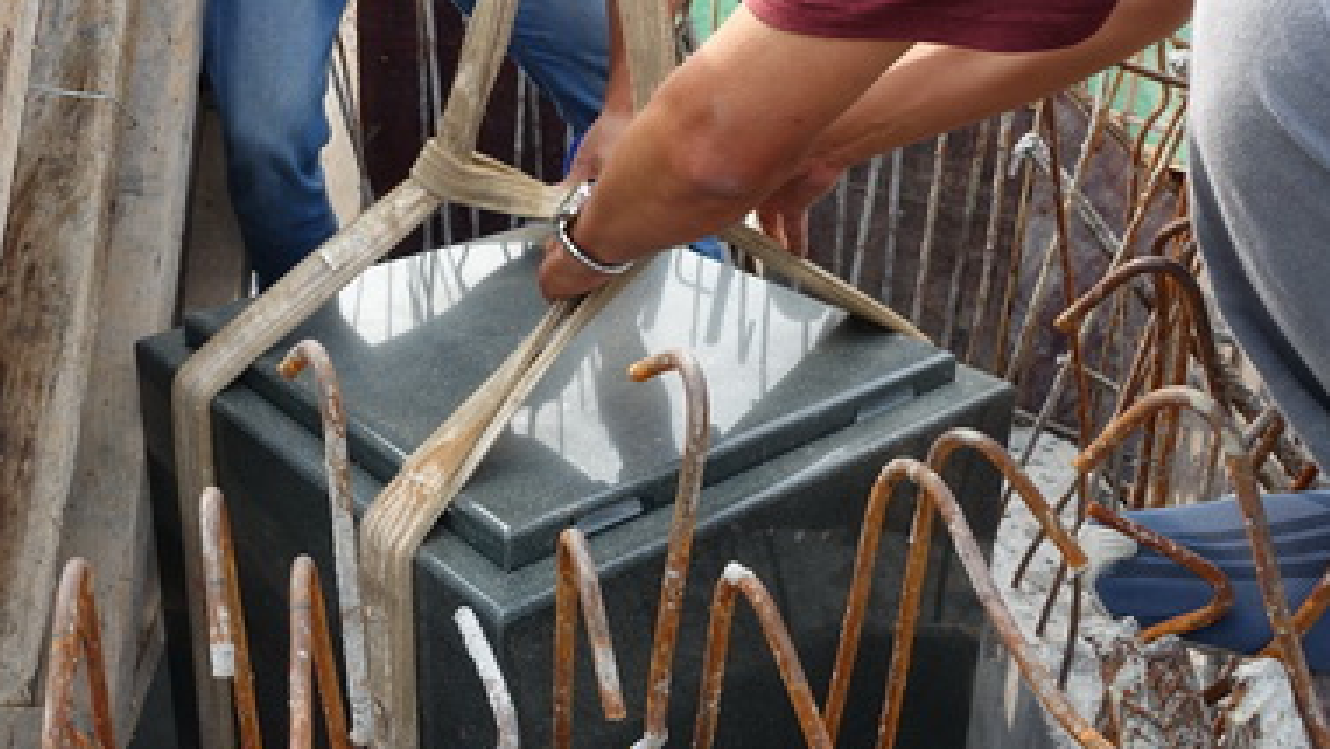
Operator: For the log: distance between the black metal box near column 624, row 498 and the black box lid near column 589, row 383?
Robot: 0.14 metres
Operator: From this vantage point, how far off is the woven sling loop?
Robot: 1.55 metres
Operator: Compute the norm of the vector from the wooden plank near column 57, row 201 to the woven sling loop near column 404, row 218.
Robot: 0.32 metres
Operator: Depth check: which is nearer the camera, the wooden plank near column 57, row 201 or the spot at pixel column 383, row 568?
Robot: the spot at pixel column 383, row 568
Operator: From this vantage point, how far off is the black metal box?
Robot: 1.34 metres
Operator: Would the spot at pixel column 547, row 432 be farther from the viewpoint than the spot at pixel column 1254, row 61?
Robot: yes
